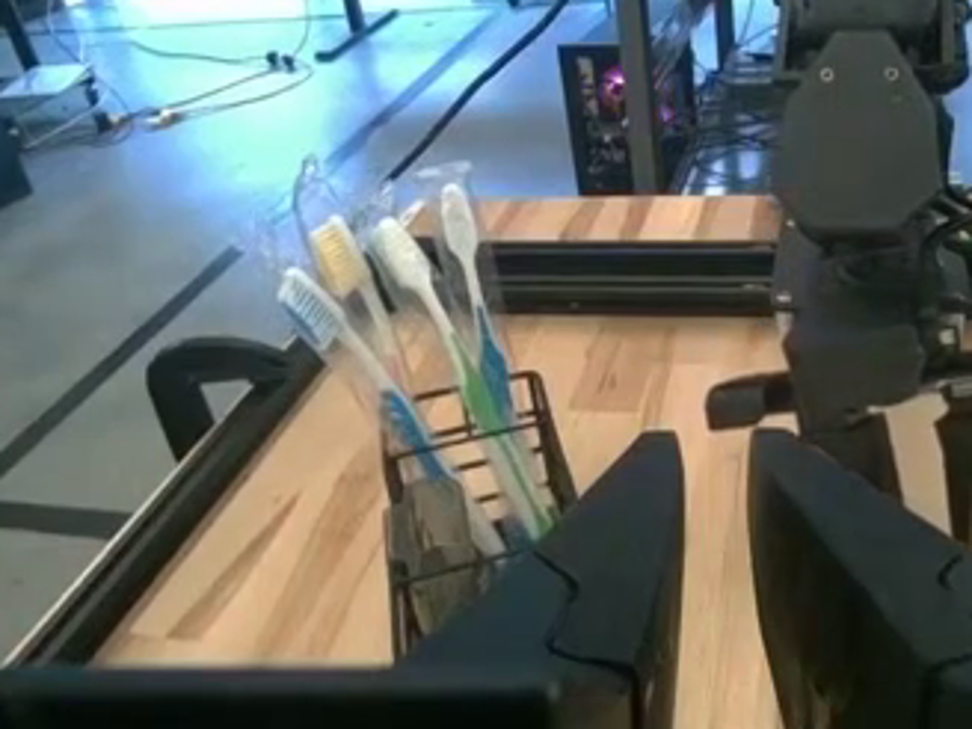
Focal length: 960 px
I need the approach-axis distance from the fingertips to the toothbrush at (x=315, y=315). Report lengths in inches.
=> Something like 9.5 in.
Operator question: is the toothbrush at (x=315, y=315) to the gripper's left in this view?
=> Yep
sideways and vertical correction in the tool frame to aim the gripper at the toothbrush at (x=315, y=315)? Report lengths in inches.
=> The gripper should go 5.2 in left and 2.9 in down.
